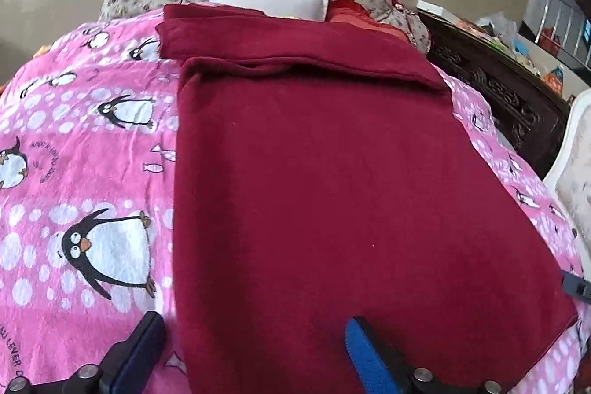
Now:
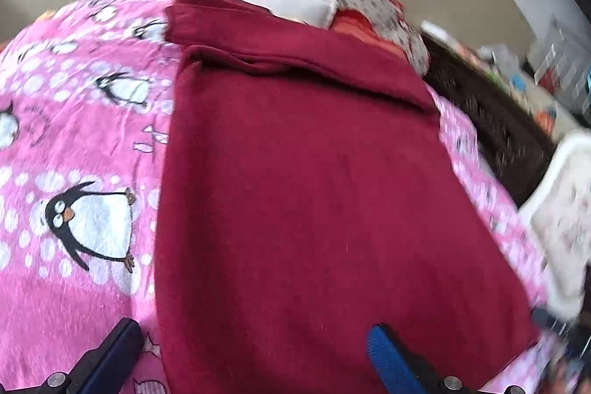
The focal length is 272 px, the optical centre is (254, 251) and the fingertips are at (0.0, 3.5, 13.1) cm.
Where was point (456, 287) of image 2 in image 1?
[487, 271]
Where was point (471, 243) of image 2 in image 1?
[499, 222]
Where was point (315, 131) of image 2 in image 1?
[326, 127]
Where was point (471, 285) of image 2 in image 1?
[503, 266]
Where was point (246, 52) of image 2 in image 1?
[245, 57]
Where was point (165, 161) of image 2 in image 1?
[175, 178]
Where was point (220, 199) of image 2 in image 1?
[234, 209]
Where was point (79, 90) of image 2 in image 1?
[83, 119]
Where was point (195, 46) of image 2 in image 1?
[192, 59]
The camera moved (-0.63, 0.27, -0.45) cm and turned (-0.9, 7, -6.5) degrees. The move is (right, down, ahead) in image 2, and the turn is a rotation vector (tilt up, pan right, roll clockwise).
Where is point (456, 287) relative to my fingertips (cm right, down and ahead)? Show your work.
In image 1: (487, 271)
Lens distortion: too large to triangulate
Depth by eye ≈ 17.2 cm
Right of the camera ≈ 16.2 cm
Down from the camera ≈ 2.9 cm
Offset = (right, down, depth) − fingertips = (16.2, 2.9, 17.2) − (0.0, 3.5, 13.1) = (16.2, -0.6, 4.1) cm
Between the fingers? no
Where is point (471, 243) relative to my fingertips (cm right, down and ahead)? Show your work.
In image 1: (499, 222)
Lens distortion: too large to triangulate
Depth by eye ≈ 20.8 cm
Right of the camera ≈ 21.8 cm
Down from the camera ≈ -0.8 cm
Offset = (right, down, depth) − fingertips = (21.8, -0.8, 20.8) − (0.0, 3.5, 13.1) = (21.8, -4.3, 7.7) cm
Between the fingers? no
